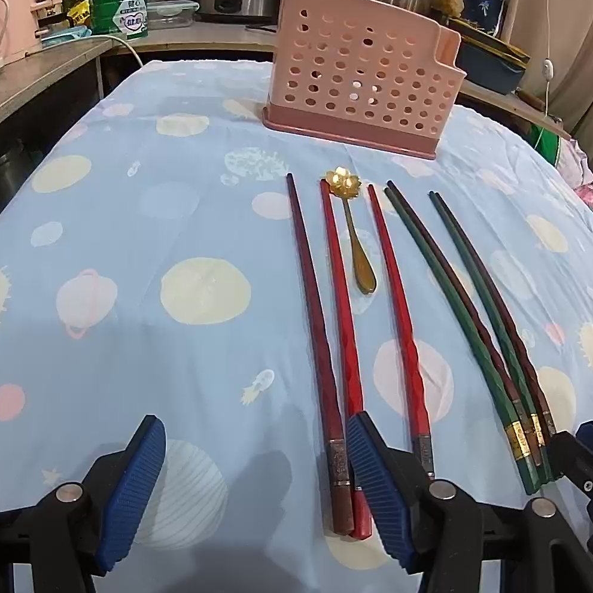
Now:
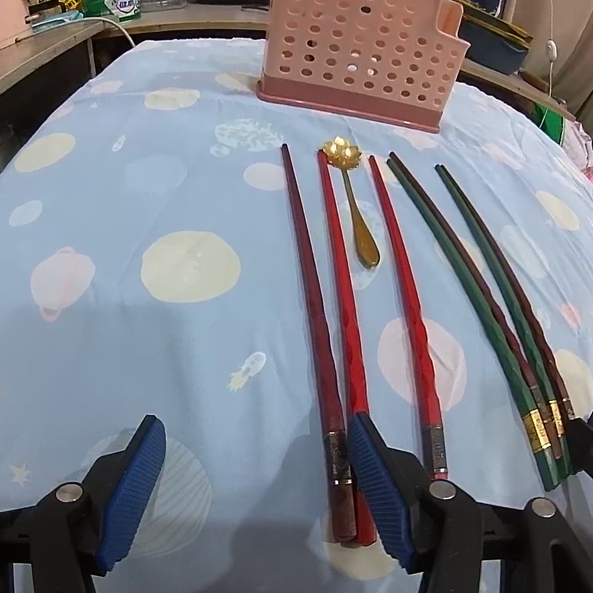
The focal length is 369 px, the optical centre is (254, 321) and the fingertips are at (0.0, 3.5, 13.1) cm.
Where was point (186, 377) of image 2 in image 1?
[203, 391]
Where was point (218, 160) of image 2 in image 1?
[228, 188]
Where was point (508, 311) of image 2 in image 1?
[494, 332]
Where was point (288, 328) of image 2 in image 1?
[293, 348]
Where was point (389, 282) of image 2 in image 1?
[385, 306]
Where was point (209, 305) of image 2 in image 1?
[223, 327]
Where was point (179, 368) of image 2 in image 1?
[197, 383]
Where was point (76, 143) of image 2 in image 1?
[92, 166]
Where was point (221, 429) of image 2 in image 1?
[234, 438]
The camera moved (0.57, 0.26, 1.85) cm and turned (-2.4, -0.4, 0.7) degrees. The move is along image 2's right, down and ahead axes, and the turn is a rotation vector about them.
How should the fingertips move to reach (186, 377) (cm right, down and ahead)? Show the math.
Match in image 1: (203, 391)
Lens distortion: small
Without the rotation = (203, 391) rotated by (2.4, 0.4, -0.7) degrees = (207, 376)
Disparity in x = 207 − 186 = 21 px
Pixels from centre = 207 − 254 = -47 px
Depth = (focal length × move right − pixels from centre × move ahead) ÷ disparity = (369 × 0.57 − (-47) × 1.85) ÷ 21 = (210.33 − (-86.95)) ÷ 21 = 297.28 ÷ 21 = 14.2 cm
Right of the camera = (x − centre x) × depth ÷ focal length = (186 − 254) × 14.2 ÷ 369 = -2.6 cm
Down from the camera = (y − centre y) × depth ÷ focal length = (377 − 321) × 14.2 ÷ 369 = 2.2 cm
From the fingertips = (right, down, depth) − fingertips = (-2.6, 2.2, 14.2) − (0.0, 3.5, 13.1) = (-2.6, -1.3, 1.1) cm
If I closed now, would that point be between the fingertips? maybe
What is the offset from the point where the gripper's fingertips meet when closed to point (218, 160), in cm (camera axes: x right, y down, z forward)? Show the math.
Match in image 1: (228, 188)
Lens distortion: too large to triangulate
Estimated depth ≈ 22.3 cm
Right of the camera ≈ -2.3 cm
Down from the camera ≈ -10.5 cm
From the fingertips = (right, down, depth) − fingertips = (-2.3, -10.5, 22.3) − (0.0, 3.5, 13.1) = (-2.3, -14.0, 9.2) cm
If I closed now, would that point be between the fingertips? no
